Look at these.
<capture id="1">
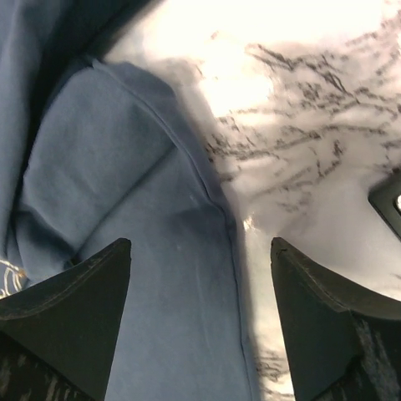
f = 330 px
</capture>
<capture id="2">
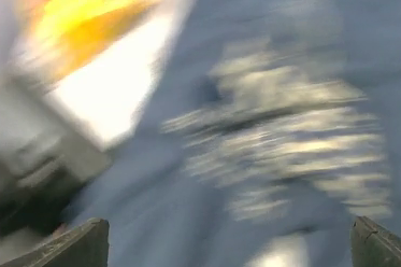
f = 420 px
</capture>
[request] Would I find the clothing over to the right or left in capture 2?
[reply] Right.
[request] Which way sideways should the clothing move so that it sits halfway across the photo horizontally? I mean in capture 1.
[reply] Right.
